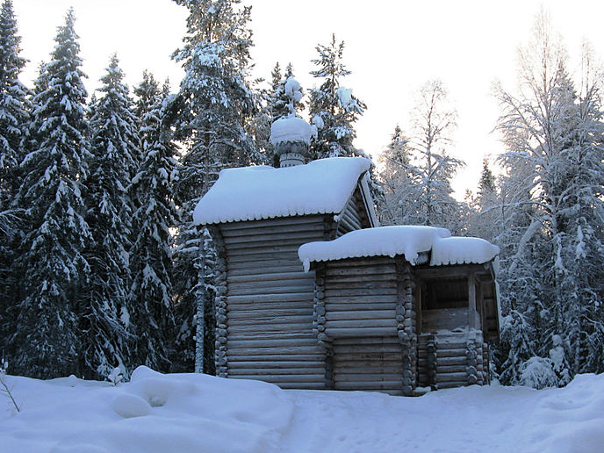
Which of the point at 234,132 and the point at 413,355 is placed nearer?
the point at 413,355

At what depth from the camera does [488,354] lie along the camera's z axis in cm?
1902

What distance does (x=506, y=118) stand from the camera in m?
23.5

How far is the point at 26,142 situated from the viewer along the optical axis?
25535 millimetres

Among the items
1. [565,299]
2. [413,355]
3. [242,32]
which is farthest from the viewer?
[242,32]

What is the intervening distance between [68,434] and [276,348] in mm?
9170

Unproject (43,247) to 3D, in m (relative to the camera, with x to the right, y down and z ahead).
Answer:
(-9.56, 0.77, 22.50)

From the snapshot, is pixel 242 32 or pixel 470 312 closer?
pixel 470 312

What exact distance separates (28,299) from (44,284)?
915 millimetres

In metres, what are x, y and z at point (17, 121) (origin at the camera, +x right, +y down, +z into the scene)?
(-11.88, -4.37, 25.56)

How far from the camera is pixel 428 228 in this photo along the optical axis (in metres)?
15.2

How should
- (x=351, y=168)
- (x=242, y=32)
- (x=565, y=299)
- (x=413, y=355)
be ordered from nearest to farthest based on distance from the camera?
(x=413, y=355), (x=351, y=168), (x=565, y=299), (x=242, y=32)

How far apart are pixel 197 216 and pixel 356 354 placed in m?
5.91

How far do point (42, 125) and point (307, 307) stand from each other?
14090 millimetres

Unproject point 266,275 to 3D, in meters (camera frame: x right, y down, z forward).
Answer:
(-0.99, 1.36, 16.75)

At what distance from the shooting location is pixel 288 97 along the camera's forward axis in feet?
91.5

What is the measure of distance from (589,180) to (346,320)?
13016 mm

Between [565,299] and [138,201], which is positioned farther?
[138,201]

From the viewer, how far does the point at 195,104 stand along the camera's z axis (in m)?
24.2

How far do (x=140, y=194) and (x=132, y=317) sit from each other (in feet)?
19.5

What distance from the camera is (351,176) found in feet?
56.5

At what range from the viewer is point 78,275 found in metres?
23.3

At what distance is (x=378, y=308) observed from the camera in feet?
47.6
